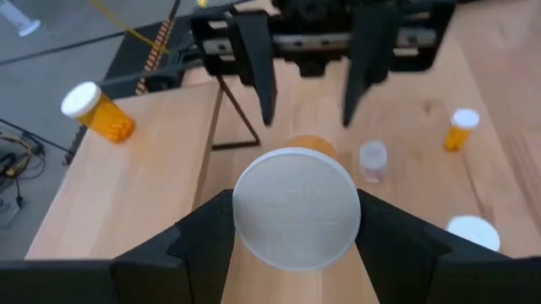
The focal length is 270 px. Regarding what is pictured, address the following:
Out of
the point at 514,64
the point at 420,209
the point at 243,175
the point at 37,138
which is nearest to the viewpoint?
the point at 243,175

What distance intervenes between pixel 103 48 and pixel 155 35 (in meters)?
0.595

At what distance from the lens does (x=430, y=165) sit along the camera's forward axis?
0.357 m

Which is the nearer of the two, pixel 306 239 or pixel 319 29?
pixel 306 239

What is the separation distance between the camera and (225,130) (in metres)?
0.496

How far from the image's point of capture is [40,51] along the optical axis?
291.4 cm

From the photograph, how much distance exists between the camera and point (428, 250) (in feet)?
0.198

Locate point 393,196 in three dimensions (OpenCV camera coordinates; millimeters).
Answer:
(156, 54, 353)

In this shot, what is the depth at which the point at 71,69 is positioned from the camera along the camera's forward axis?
2.537 metres

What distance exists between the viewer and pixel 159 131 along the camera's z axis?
0.329m

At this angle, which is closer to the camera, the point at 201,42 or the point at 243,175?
the point at 243,175

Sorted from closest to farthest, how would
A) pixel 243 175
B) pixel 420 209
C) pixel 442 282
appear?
1. pixel 442 282
2. pixel 243 175
3. pixel 420 209

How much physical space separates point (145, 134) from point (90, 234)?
0.124 meters

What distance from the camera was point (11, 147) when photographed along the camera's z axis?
7.052 ft

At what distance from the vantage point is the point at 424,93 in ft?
1.354

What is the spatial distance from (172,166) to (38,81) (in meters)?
3.238

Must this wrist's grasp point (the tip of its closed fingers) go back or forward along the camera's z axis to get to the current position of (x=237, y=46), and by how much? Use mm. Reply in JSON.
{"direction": "forward", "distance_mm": 82}

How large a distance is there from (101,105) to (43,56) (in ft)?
11.524

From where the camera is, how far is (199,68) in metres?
0.610

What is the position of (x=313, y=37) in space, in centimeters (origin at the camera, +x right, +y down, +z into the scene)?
(2.8, -8.2, 19.2)

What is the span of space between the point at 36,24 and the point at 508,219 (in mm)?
4635

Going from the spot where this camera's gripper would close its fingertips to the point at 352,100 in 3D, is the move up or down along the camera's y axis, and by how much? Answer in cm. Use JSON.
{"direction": "up", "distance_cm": 5.4}

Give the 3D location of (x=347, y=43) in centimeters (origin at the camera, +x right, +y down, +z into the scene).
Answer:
(5.0, -7.5, 18.4)

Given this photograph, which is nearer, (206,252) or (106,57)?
(206,252)

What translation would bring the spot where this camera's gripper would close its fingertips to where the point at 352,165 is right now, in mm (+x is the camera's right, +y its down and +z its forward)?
(104, -4, 281)

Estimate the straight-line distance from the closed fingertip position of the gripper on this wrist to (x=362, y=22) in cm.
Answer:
12.6

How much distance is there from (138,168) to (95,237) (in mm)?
81
